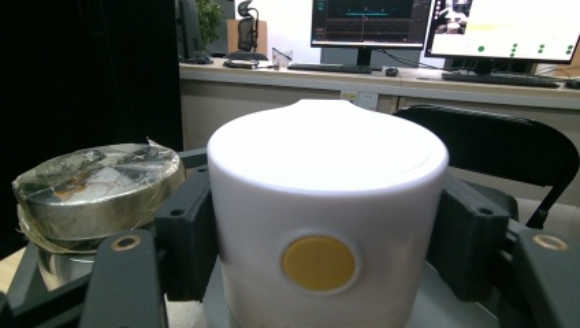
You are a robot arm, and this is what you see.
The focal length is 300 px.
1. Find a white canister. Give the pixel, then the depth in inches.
(327, 205), 2 in
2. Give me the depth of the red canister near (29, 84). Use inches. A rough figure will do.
no red canister in view
